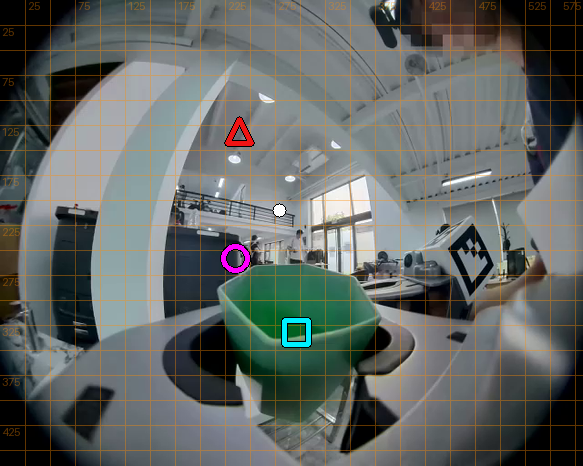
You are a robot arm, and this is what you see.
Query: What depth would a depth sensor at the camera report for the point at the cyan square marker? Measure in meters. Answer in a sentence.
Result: The point at the cyan square marker sits about 0.11 m away.
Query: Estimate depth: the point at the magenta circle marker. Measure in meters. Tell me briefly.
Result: 0.89 m or so.
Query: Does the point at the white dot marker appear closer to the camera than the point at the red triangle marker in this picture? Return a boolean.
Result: False
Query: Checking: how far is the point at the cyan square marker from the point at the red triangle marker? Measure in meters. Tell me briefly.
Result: About 6.03 m.
